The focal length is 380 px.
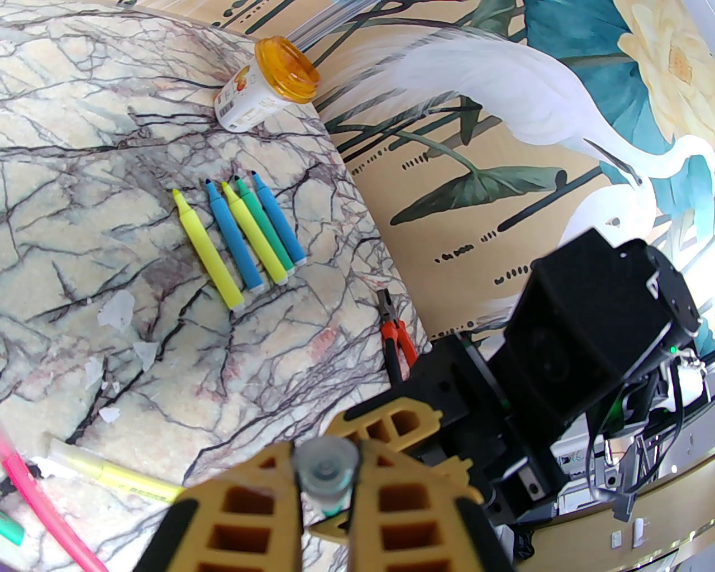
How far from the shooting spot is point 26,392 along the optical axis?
156 mm

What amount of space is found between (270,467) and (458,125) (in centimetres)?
67.8

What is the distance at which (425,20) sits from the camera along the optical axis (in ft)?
1.87

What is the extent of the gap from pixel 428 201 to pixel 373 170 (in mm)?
122

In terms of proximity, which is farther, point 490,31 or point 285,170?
point 490,31

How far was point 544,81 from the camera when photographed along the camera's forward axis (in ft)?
1.69

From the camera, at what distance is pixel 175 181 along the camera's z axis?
0.32 meters

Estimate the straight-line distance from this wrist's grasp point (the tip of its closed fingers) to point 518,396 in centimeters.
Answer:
9.9

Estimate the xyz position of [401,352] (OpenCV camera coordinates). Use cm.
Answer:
(11.7, 11.7, 55.0)

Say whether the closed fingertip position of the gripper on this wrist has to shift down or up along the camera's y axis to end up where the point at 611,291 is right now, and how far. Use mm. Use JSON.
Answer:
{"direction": "up", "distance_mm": 41}

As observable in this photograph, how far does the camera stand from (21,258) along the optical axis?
7.10 inches

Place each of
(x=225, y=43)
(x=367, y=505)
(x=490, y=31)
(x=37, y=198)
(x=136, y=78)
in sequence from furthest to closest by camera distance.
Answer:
(x=490, y=31) → (x=225, y=43) → (x=136, y=78) → (x=37, y=198) → (x=367, y=505)

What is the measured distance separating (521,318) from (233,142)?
39.2 cm

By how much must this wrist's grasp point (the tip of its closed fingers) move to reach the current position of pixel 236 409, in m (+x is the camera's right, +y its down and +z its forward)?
(-0.068, 0.066, 0.196)

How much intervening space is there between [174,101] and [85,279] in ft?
0.77

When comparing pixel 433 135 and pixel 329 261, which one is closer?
pixel 329 261

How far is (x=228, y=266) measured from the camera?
343 mm

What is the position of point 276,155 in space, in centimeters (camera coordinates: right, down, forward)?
(-6.5, -16.1, 48.5)

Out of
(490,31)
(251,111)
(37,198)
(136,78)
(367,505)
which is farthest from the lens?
(490,31)

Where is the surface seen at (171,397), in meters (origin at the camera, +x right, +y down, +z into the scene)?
(-0.112, 0.090, 0.245)

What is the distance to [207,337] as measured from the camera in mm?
295

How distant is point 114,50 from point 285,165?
280 mm

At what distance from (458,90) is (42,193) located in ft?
2.16

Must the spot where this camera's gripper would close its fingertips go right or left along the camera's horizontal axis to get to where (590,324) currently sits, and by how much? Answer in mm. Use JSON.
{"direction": "right", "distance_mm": 72}

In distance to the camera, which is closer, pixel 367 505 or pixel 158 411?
pixel 367 505

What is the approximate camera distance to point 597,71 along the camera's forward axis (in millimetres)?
454

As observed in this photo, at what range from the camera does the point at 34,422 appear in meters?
0.15
